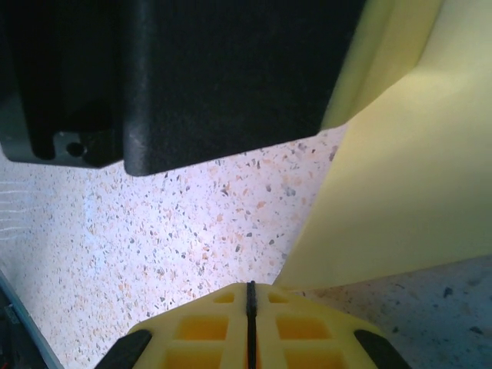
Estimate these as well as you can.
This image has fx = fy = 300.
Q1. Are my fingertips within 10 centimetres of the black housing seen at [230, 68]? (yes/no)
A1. yes

